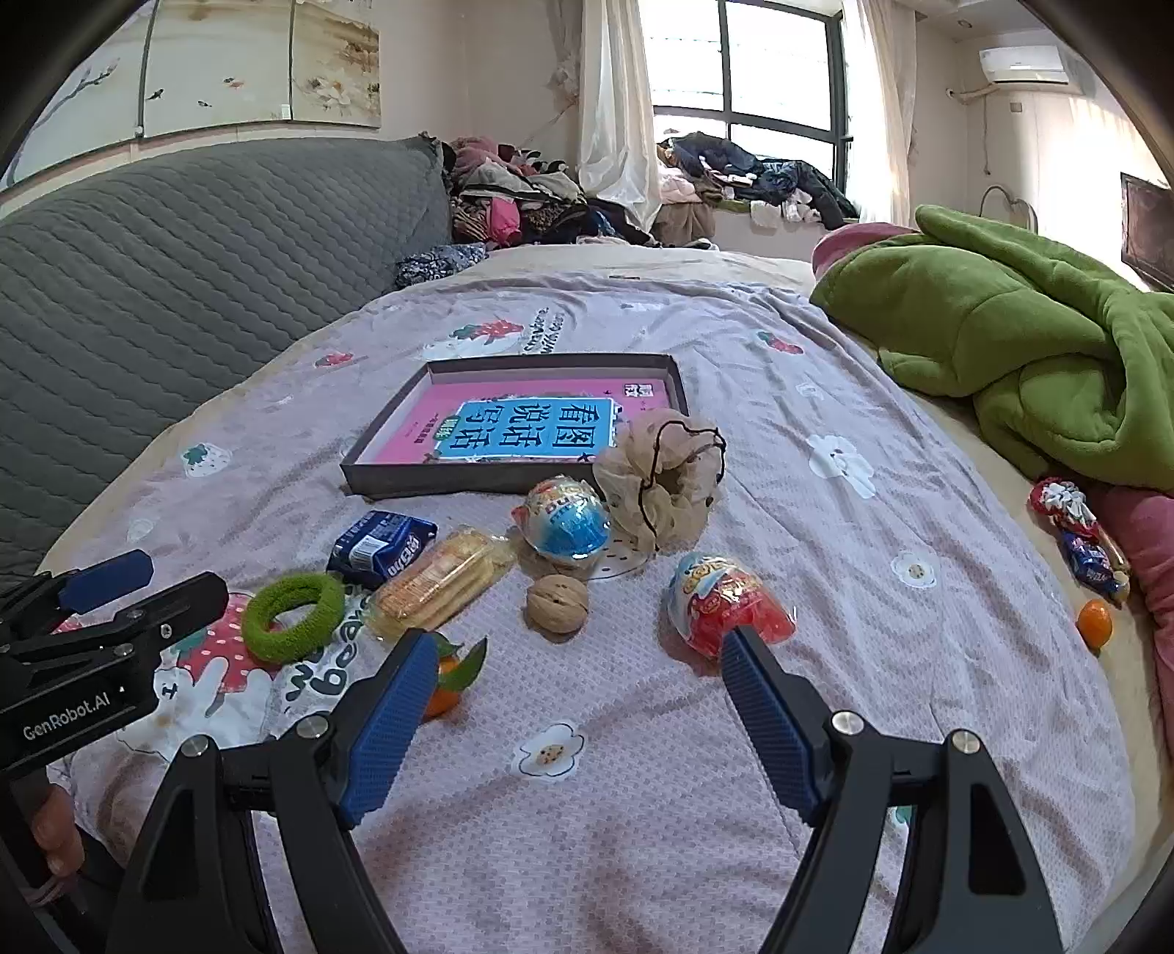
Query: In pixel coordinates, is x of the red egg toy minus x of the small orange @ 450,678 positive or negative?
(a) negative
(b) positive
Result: (b)
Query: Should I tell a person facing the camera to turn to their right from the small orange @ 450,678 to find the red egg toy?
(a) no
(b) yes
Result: (a)
